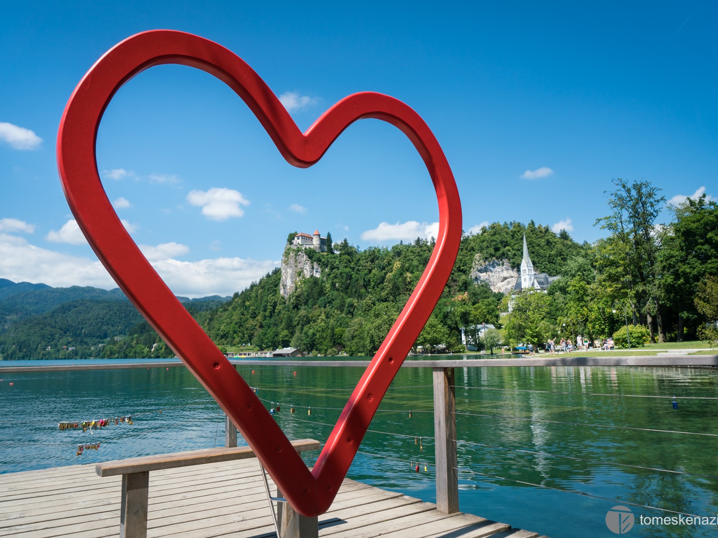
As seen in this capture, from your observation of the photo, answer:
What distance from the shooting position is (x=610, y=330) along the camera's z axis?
120 ft

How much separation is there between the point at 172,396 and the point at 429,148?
2489 cm

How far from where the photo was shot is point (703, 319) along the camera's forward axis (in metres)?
29.6

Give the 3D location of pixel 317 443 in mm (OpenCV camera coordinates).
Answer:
(-158, 655, 1817)

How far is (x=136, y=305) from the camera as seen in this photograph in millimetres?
1200

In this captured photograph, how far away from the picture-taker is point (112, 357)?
78.0 metres

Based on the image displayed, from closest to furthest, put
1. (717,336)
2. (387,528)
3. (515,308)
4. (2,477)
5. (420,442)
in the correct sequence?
(387,528)
(2,477)
(420,442)
(717,336)
(515,308)

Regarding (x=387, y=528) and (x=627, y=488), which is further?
(x=627, y=488)

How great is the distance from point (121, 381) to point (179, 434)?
2920 centimetres

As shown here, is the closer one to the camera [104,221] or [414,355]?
[104,221]

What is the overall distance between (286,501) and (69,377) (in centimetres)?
5686

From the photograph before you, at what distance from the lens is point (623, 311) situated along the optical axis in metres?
34.4

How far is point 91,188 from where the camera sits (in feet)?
3.82

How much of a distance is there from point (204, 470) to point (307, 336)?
2846 inches

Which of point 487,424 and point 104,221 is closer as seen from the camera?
point 104,221

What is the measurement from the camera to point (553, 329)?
4776 centimetres

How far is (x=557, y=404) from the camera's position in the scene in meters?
14.4

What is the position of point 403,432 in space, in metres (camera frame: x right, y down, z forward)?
(1.09, 4.06, 11.99)

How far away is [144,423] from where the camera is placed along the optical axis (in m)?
16.5

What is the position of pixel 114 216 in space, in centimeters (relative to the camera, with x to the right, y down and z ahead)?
(-61, -13, 121)

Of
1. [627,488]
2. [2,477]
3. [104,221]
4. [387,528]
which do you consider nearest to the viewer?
[104,221]

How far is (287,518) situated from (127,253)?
3.67 feet

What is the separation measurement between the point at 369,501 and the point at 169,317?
1962mm
